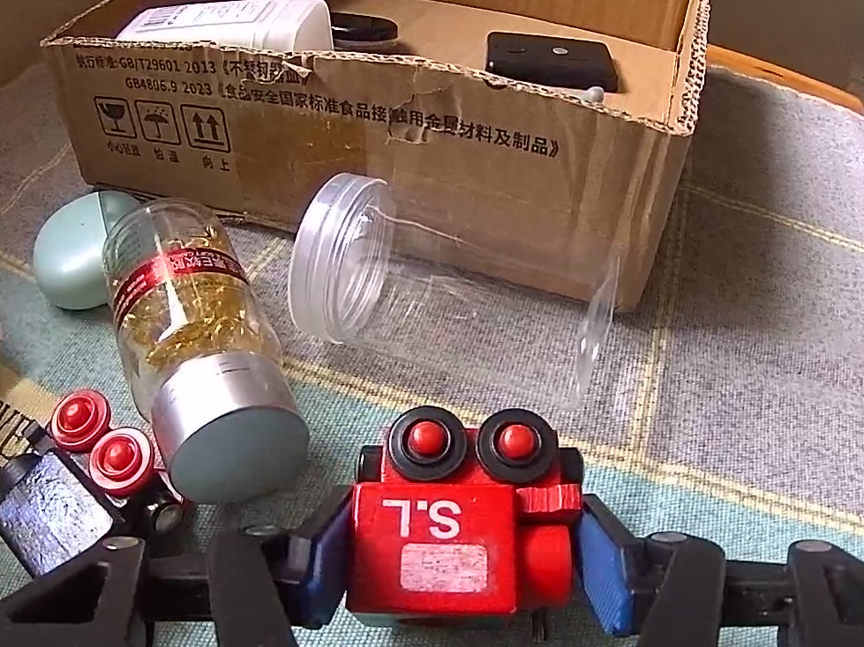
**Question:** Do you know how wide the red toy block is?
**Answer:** 4.4 centimetres

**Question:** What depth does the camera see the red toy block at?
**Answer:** 11.8 centimetres

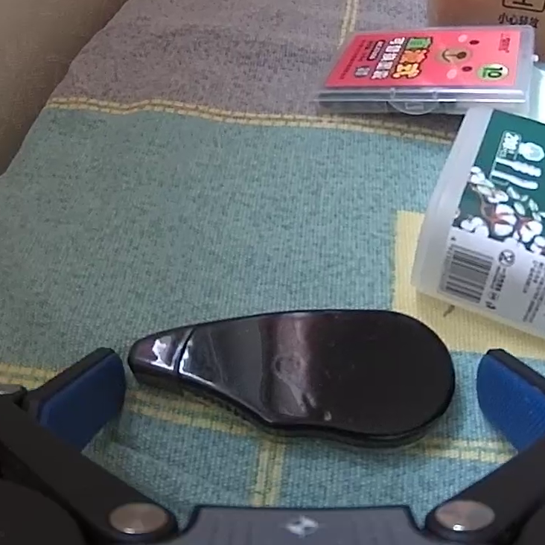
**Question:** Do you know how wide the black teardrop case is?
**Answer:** 3.3 centimetres

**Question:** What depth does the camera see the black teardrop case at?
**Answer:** 13.3 centimetres

